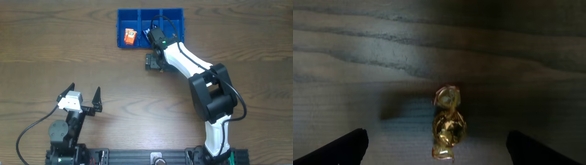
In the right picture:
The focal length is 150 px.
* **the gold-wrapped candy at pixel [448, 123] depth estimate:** 96 mm
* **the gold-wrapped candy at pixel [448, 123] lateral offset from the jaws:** Right by 6 mm
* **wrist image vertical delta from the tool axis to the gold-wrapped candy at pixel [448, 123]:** Up by 6 mm
